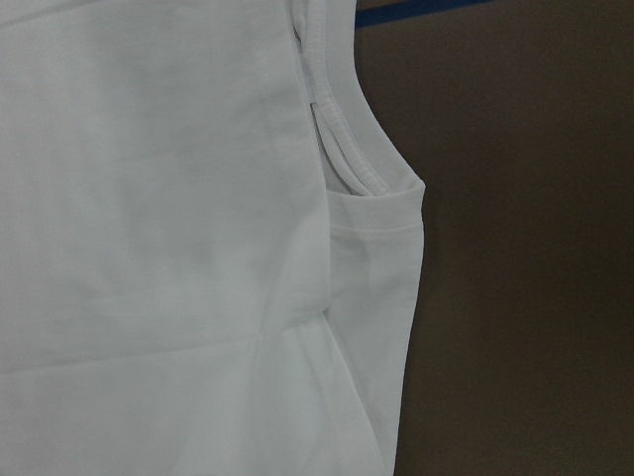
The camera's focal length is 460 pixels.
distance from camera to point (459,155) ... 27 cm
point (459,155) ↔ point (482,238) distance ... 5 cm
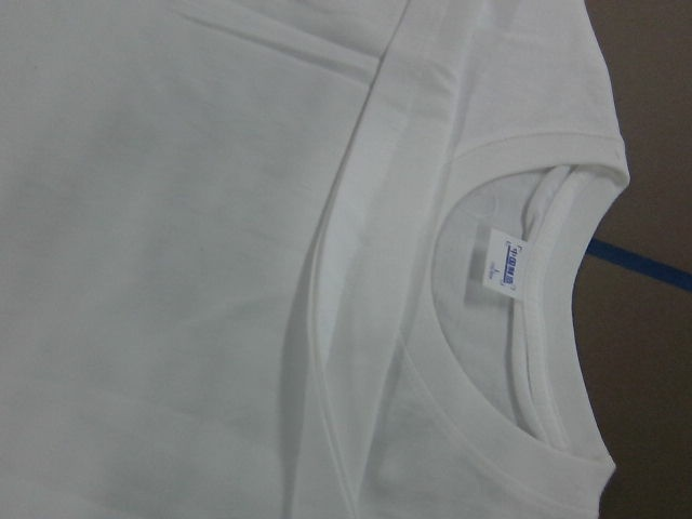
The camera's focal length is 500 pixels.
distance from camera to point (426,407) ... 22 cm
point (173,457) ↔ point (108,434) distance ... 3 cm
